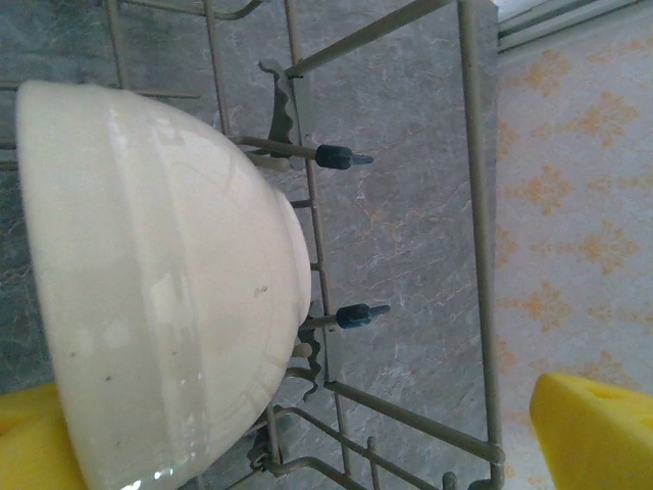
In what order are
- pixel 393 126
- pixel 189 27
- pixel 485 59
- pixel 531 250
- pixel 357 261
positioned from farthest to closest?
pixel 531 250
pixel 485 59
pixel 393 126
pixel 357 261
pixel 189 27

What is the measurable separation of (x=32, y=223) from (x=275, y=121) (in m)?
0.12

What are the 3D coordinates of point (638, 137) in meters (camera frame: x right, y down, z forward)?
(0.321, -0.109, 0.412)

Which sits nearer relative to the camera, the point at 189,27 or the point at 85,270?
the point at 85,270

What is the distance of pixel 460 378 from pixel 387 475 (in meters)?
0.13

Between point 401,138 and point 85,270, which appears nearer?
point 85,270

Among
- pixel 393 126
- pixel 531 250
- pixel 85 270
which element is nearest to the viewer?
pixel 85 270

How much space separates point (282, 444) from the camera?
0.27 metres

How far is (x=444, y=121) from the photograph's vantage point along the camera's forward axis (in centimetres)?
39.1

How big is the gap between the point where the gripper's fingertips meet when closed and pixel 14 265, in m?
0.16

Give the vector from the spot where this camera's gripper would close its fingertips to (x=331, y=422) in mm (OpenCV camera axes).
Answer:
(0, 99, 201)

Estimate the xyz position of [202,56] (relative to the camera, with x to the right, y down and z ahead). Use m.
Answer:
(-0.074, -0.107, 0.229)

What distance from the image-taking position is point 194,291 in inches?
3.03

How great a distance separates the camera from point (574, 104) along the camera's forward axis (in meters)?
0.46

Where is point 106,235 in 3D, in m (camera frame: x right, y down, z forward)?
(-0.038, -0.001, 0.068)

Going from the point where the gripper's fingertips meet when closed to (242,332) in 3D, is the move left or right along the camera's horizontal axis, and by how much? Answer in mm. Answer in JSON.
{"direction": "left", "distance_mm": 20}

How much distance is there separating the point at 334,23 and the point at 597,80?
1.080ft

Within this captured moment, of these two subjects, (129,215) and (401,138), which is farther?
(401,138)

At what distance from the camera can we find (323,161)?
15.0 centimetres

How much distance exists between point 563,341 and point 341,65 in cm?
39.6

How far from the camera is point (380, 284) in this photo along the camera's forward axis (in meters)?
0.33

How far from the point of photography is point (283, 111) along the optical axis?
6.53 inches

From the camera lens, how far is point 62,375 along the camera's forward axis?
0.06m

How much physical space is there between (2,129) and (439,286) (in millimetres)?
340

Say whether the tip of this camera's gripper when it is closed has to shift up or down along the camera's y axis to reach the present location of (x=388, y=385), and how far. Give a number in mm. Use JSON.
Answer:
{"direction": "down", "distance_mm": 86}

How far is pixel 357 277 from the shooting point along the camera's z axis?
312mm

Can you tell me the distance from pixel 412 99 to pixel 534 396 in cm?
31.3
